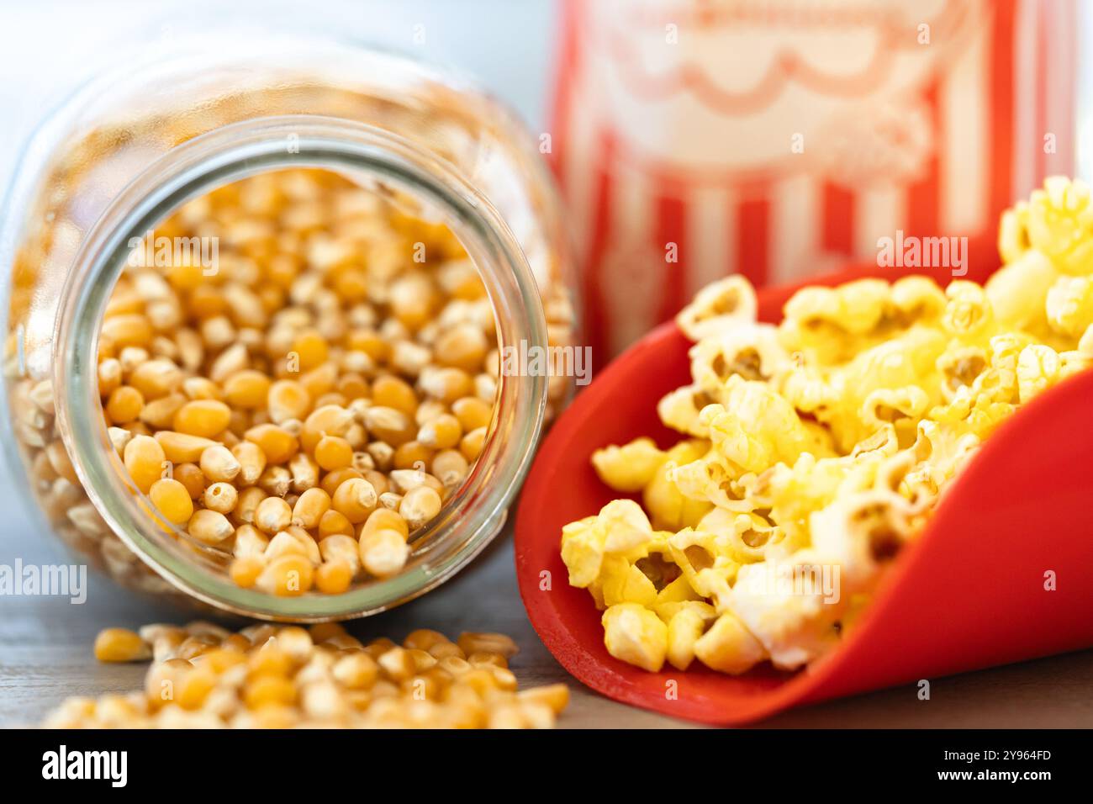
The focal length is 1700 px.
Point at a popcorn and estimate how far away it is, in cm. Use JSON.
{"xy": [720, 309], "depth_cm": 29.0}
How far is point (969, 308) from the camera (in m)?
0.258
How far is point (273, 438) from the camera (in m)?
0.266
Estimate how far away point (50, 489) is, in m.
0.272
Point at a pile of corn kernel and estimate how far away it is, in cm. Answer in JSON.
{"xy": [309, 683], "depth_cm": 23.6}
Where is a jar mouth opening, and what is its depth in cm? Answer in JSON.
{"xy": [360, 167], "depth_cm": 25.8}
